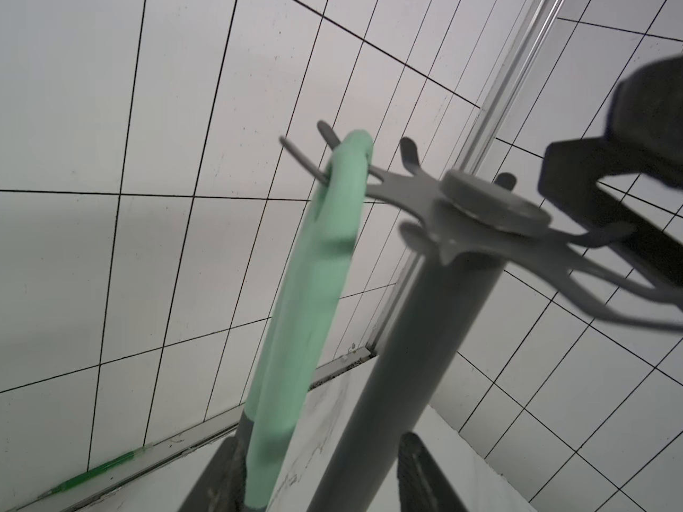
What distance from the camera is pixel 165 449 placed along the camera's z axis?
0.405 m

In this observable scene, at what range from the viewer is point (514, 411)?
586 millimetres

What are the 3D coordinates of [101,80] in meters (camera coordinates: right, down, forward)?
(-0.151, -0.104, 0.212)

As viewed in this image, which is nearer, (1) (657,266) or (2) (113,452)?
(1) (657,266)

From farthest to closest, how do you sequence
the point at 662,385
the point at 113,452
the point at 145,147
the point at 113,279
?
the point at 662,385 > the point at 113,452 > the point at 113,279 > the point at 145,147

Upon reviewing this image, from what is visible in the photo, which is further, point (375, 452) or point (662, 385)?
point (662, 385)

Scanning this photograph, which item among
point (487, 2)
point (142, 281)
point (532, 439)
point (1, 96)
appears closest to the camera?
point (1, 96)

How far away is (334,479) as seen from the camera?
124mm

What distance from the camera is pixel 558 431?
0.550m

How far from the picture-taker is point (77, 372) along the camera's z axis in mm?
311

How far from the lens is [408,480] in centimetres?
8.1

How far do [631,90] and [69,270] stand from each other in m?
0.326

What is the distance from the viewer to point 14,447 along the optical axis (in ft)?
0.992

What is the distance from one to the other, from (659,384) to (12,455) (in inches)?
27.90

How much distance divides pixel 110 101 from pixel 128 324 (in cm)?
19.2

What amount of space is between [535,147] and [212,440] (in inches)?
22.55

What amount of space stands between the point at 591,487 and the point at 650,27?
0.565 m

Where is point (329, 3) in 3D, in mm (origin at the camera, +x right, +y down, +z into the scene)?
(-11, -197, 292)

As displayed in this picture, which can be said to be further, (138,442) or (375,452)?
(138,442)

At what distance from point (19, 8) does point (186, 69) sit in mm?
92

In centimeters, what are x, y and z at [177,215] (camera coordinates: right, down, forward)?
(-14.3, -3.3, 30.0)

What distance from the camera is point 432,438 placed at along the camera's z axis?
58.4 cm

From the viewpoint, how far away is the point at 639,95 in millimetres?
77
